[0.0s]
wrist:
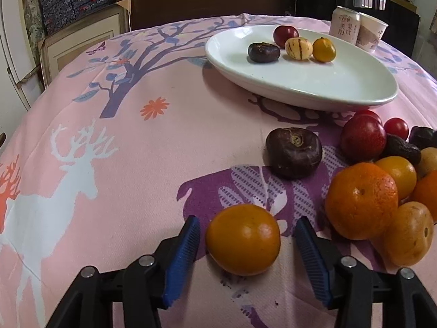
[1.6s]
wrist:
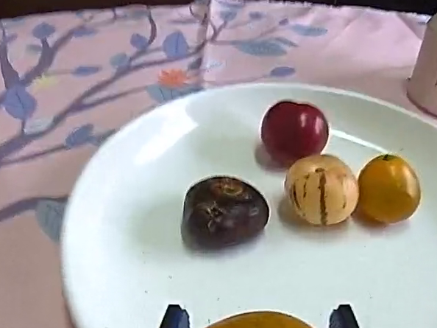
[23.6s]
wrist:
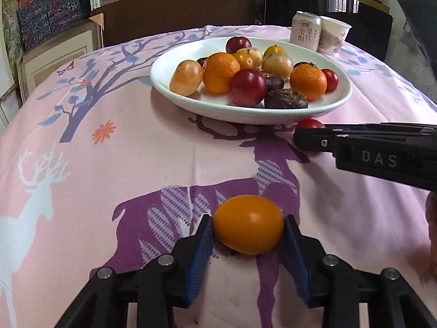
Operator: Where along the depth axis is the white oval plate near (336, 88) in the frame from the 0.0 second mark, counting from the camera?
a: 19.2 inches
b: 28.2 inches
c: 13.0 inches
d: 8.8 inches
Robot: d
